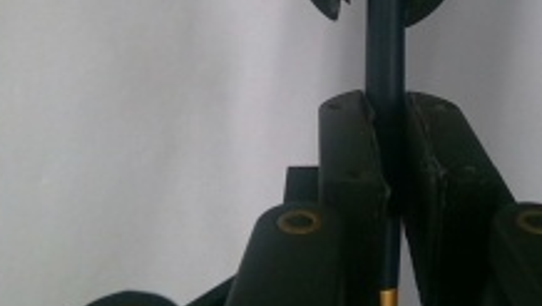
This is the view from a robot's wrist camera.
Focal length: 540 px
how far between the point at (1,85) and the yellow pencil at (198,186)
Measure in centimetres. not found
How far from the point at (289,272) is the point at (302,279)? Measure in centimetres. 0.2
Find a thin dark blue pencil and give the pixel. (384,48)
